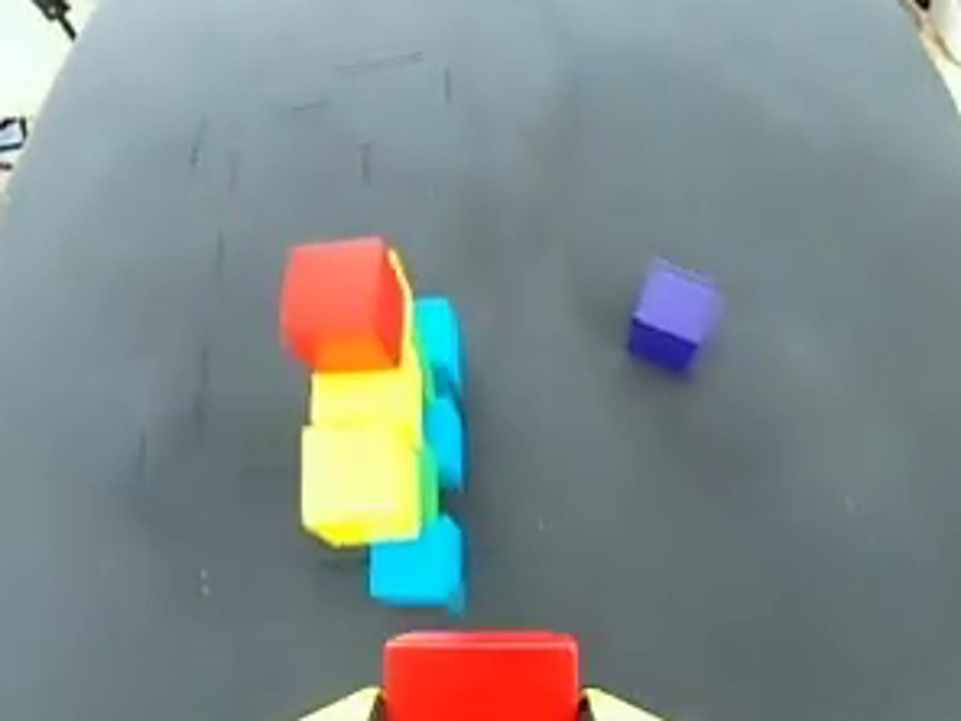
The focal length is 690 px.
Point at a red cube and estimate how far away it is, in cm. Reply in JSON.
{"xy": [342, 297], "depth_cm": 19.1}
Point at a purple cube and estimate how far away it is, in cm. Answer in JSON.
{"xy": [676, 310], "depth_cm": 27.5}
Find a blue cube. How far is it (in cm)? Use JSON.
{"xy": [417, 573], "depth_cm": 25.3}
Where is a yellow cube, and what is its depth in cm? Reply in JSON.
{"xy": [358, 466], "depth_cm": 20.4}
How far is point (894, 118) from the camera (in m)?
0.335
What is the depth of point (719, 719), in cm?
24.9
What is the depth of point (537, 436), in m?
0.297
